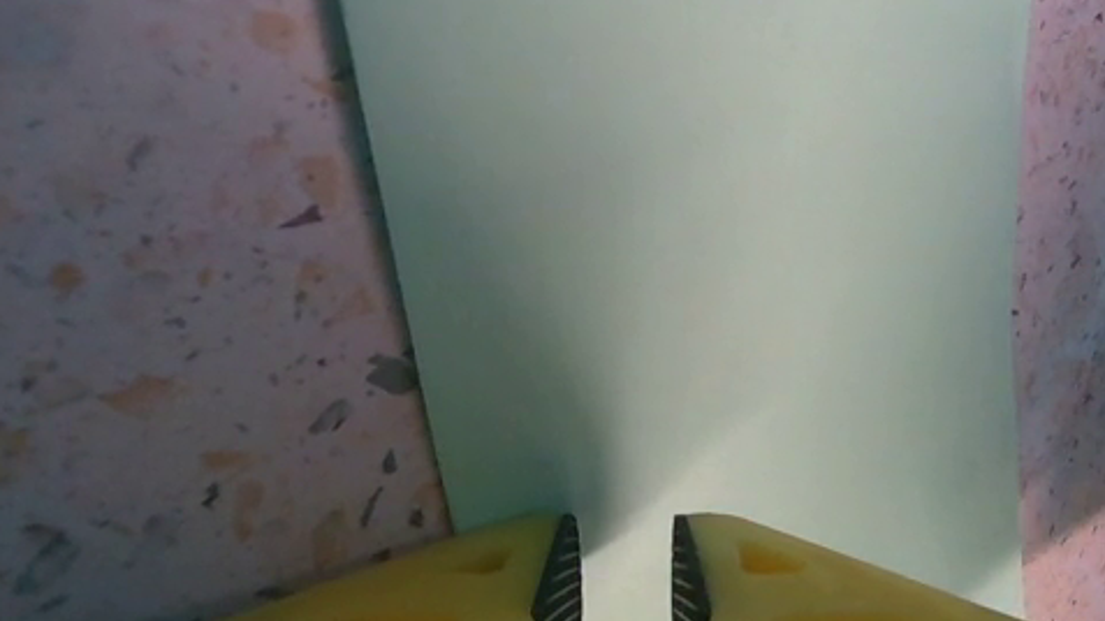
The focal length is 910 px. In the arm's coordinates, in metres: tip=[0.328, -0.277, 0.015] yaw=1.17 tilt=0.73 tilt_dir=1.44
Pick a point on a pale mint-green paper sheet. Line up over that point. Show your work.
Pale mint-green paper sheet: at (689, 70)
Where the gripper would land: (594, 536)
Gap right in the picture ≈ 0.012 m
Gap up in the picture ≈ 0.049 m
Picture right, in the arm's axes = (cos(yaw), sin(yaw)) = (cos(1.17), sin(1.17)) = (0.390, 0.921)
Picture up, in the arm's axes = (-sin(yaw), cos(yaw)) = (-0.921, 0.390)
Move = gap right · picture right + gap up · picture up = 0.012 · (0.390, 0.921) + 0.049 · (-0.921, 0.390) = (-0.040, 0.030) m
Target = tip + move = (0.328, -0.277) + (-0.040, 0.030) = (0.288, -0.247) m
Distance to move = √((-0.040)² + 0.030²) = 0.050 m
Lined up to begin with (within 0.02 m)? 0.050 ≥ 0.02, so no
